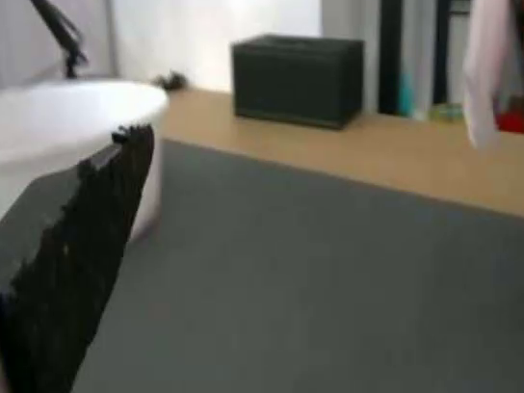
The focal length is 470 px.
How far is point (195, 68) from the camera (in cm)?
100.9
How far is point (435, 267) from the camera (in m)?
0.425
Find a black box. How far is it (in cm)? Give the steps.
Pixel: (290, 80)
Opposite edges: (233, 77), (362, 85)
Apparent size = √((362 − 233)² + (85 − 77)²) = 129 px
Actual size ≈ 21.9 cm
Distance = focal length × actual size ÷ apparent size = 470 × 21.9 ÷ 129 = 79.8 cm
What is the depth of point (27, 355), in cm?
7.3
